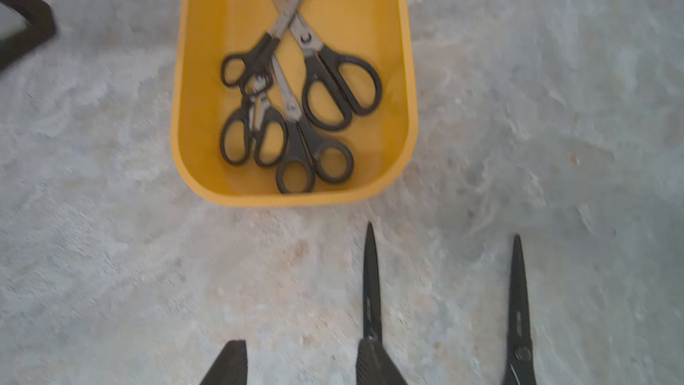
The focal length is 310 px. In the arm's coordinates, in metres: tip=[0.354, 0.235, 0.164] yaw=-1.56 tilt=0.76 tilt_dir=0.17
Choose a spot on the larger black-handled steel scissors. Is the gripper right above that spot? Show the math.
Larger black-handled steel scissors: at (257, 57)
Where the gripper would land: (332, 306)
Gap right in the image ≈ -0.066 m
Gap up in the image ≈ 0.205 m
Image right, in the arm's axes = (cos(yaw), sin(yaw)) = (cos(-1.56), sin(-1.56)) = (0.011, -1.000)
Image up, in the arm's axes = (-sin(yaw), cos(yaw)) = (1.000, 0.011)
Move = gap right * image right + gap up * image up = -0.066 * (0.011, -1.000) + 0.205 * (1.000, 0.011) = (0.204, 0.068) m
Goal = tip + move = (0.354, 0.235) + (0.204, 0.068) = (0.558, 0.303) m
Length of the move = sqrt(0.204^2 + 0.068^2) = 0.215 m
Lined up (within 0.02 m)? 0.215 >= 0.02, so no
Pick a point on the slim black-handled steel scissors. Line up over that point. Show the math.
Slim black-handled steel scissors: at (325, 60)
Where the gripper would land: (332, 306)
Gap right in the image ≈ -0.001 m
Gap up in the image ≈ 0.195 m
Image right, in the arm's axes = (cos(yaw), sin(yaw)) = (cos(-1.56), sin(-1.56)) = (0.011, -1.000)
Image up, in the arm's axes = (-sin(yaw), cos(yaw)) = (1.000, 0.011)
Move = gap right * image right + gap up * image up = -0.001 * (0.011, -1.000) + 0.195 * (1.000, 0.011) = (0.195, 0.003) m
Goal = tip + move = (0.354, 0.235) + (0.195, 0.003) = (0.549, 0.238) m
Length of the move = sqrt(0.195^2 + 0.003^2) = 0.195 m
Lined up before moving (within 0.02 m)? 0.195 >= 0.02, so no
